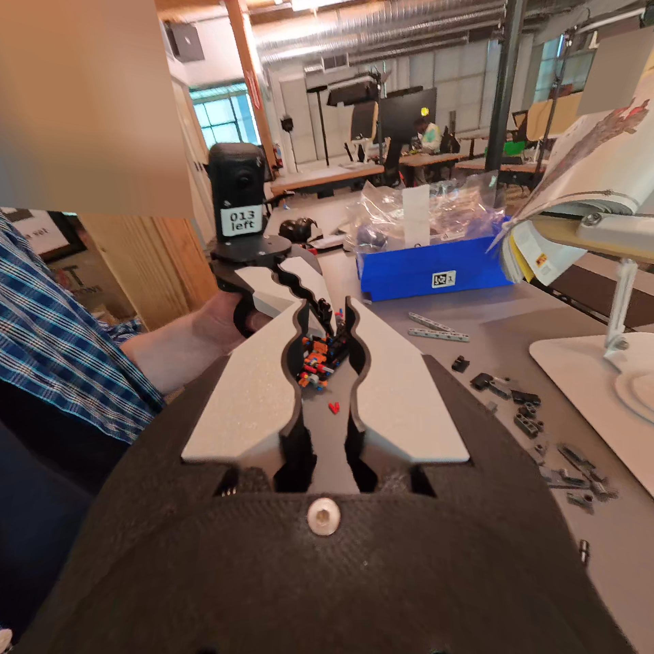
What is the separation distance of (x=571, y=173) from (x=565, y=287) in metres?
0.294

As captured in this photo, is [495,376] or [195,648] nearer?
[195,648]

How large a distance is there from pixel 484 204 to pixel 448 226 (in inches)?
2.24

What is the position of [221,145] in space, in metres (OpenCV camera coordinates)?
(-0.085, -0.145, 0.219)

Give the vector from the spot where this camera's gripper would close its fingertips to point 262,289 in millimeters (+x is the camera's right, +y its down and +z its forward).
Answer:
(-49, -14, 54)

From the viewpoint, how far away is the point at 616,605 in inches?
6.80

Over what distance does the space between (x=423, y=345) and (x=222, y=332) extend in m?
0.283

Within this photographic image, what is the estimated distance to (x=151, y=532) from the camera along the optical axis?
0.164 ft

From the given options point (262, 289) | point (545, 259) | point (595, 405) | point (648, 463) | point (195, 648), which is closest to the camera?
point (195, 648)

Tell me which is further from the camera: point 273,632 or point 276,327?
point 276,327

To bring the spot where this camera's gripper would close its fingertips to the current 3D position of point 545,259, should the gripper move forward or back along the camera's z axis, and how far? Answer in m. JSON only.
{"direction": "forward", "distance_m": 0.239}

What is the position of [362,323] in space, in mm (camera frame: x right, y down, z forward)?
(14, -1, 110)

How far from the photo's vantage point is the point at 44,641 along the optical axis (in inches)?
1.55

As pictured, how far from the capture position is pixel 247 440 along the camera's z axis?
0.067 metres

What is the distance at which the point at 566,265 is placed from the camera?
0.393 meters

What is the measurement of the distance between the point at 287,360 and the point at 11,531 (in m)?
0.257

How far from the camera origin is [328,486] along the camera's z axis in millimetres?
262

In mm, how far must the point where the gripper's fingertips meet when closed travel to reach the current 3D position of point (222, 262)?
136

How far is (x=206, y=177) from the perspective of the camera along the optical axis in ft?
15.837

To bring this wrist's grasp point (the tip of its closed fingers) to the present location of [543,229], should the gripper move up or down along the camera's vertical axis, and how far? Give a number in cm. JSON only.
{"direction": "up", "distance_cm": 8.8}

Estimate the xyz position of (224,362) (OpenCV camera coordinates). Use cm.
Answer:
(-3.4, 1.2, 9.0)

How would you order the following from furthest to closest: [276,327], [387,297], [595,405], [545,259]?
[387,297]
[545,259]
[595,405]
[276,327]

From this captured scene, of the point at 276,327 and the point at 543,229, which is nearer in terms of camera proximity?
the point at 276,327

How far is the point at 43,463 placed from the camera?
8.92 inches

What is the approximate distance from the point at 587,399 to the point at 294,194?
6.863 feet

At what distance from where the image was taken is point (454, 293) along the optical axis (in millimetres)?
518

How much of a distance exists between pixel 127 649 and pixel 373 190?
679 mm
